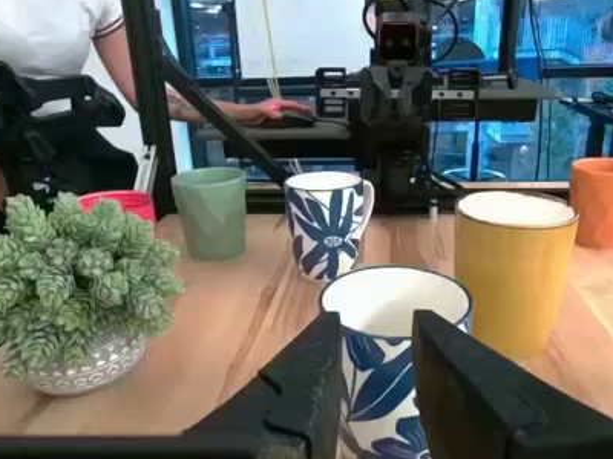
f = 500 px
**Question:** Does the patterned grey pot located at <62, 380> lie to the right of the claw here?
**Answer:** No

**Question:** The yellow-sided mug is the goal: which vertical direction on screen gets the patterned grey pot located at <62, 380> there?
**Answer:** Up

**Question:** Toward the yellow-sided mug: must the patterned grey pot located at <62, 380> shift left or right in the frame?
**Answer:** Right

